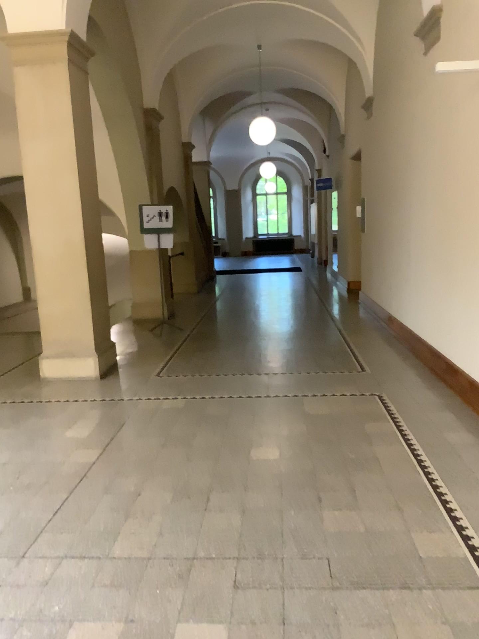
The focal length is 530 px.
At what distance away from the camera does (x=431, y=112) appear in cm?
491

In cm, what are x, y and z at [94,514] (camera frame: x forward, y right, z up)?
(279, -75, -105)

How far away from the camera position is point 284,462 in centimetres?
331

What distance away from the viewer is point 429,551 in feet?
7.79

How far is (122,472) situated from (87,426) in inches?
35.0

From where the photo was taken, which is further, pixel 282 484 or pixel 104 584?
pixel 282 484

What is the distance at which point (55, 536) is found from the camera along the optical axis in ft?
8.51

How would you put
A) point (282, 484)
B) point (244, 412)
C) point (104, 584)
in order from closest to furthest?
point (104, 584) → point (282, 484) → point (244, 412)

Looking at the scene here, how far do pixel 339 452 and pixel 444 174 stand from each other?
8.82 feet

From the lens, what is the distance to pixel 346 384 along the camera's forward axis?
15.5ft

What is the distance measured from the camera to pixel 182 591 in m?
2.17

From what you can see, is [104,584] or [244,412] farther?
[244,412]

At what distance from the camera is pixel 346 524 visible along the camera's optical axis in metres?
2.61

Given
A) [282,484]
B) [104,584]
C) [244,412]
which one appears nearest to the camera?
[104,584]

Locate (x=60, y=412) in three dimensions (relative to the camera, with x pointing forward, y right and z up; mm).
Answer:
(4398, -1470, -818)

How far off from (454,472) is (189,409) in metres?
2.10

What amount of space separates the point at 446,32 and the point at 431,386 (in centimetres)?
293

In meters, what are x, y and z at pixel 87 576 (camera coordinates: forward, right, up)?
(2.29, -0.65, -1.13)

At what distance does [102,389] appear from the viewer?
500 centimetres

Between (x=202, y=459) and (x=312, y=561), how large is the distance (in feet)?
3.98

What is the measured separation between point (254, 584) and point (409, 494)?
1.10m

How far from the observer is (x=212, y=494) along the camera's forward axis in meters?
2.95
